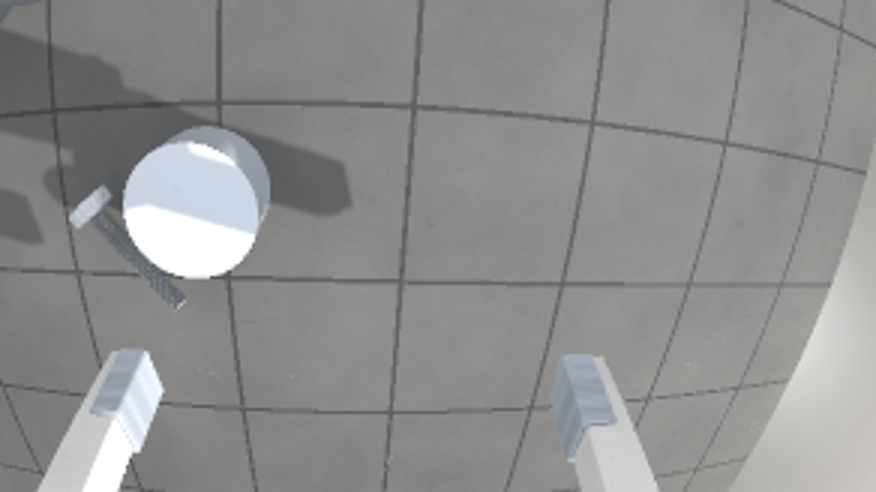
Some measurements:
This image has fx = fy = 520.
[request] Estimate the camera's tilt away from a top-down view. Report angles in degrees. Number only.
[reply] 25
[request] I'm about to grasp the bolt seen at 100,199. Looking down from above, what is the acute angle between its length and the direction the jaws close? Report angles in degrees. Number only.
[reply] 54
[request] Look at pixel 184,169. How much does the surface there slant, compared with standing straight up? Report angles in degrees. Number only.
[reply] 90
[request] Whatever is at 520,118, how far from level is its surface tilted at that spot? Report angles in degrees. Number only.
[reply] 0
